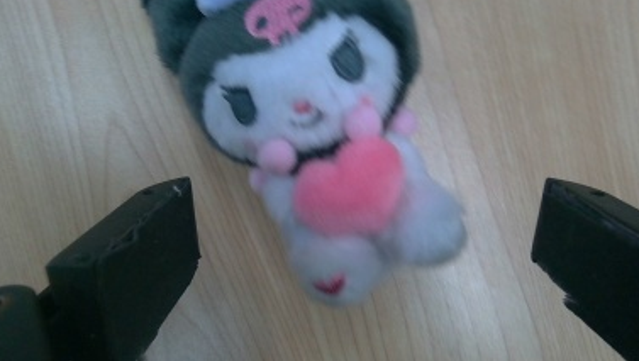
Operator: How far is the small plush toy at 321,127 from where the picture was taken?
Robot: Roughly 99 millimeters from the viewpoint.
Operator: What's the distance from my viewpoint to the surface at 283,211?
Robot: It's about 105 millimeters away.
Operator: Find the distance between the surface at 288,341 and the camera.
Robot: It's 145 millimeters away.
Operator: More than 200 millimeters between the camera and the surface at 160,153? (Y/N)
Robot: N.
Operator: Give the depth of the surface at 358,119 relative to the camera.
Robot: It's roughly 97 millimeters from the lens.
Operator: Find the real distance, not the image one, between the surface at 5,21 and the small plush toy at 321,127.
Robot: I get 136 millimeters.
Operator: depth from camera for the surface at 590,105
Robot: I'd estimate 145 millimeters.
